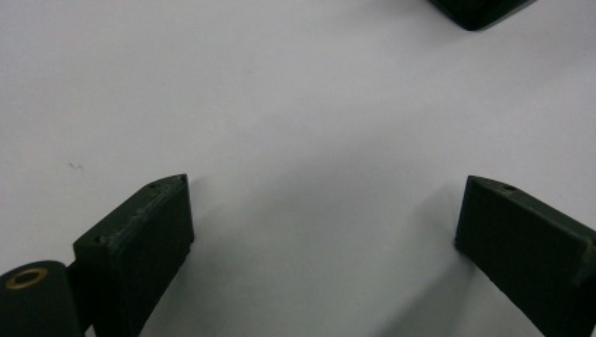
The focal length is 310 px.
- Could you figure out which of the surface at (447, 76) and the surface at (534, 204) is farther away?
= surface at (447, 76)
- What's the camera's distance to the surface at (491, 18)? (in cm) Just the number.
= 14.0
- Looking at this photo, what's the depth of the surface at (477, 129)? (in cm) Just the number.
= 12.2
